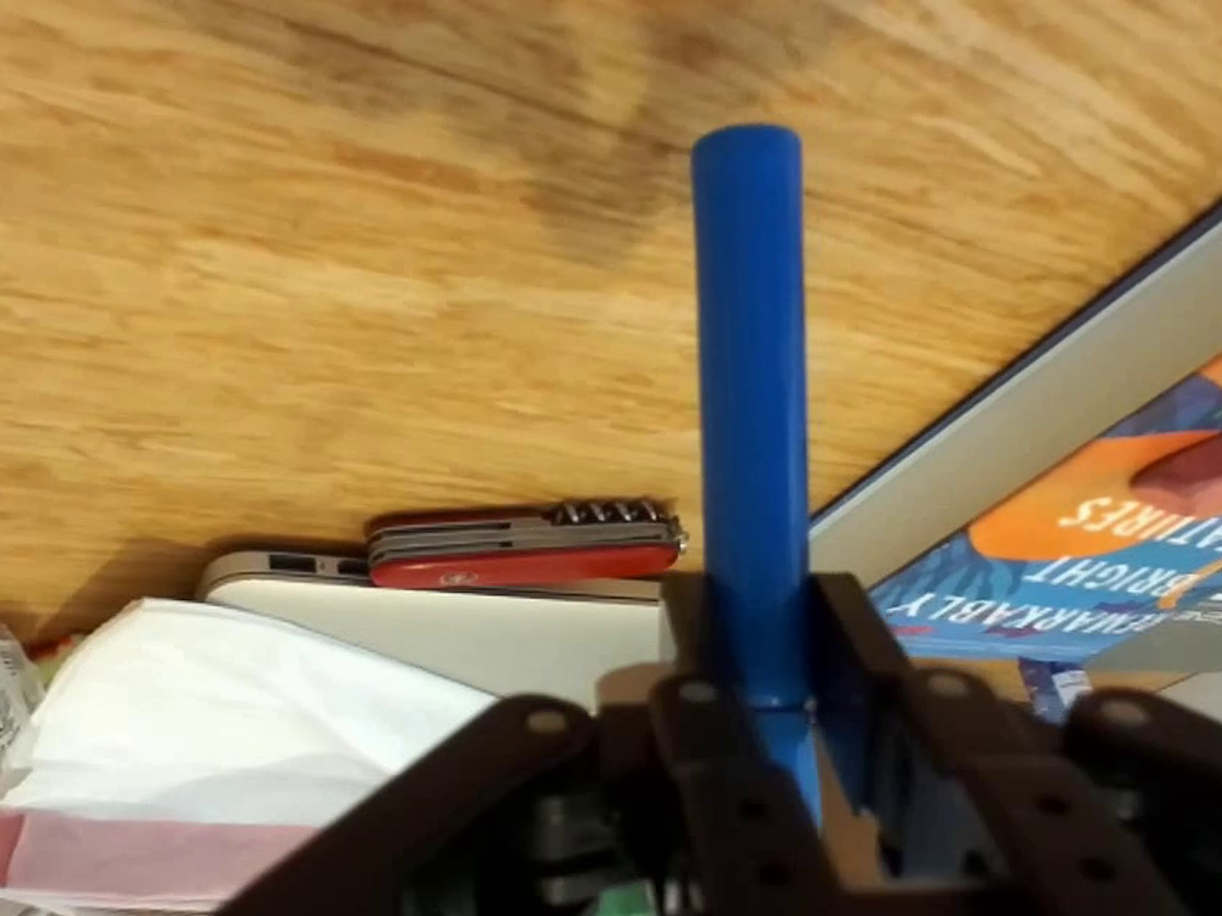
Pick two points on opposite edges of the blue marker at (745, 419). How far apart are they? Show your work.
True size: about 1.6 cm
Edges: (701, 421), (805, 418)
Size in pixels = sqrt((805 - 701)^2 + (421 - 418)^2) = 104 px
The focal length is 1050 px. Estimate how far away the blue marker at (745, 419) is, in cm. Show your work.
Depth = focal length * true size / size in pixels = 1050 * 1.6 / 104 = 16.2 cm
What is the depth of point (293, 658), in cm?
30.0
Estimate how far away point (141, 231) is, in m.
0.188
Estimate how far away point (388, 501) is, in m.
0.278
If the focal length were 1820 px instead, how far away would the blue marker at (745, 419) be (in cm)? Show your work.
Depth = focal length * true size / size in pixels = 1820 * 1.6 / 104 = 28.0 cm
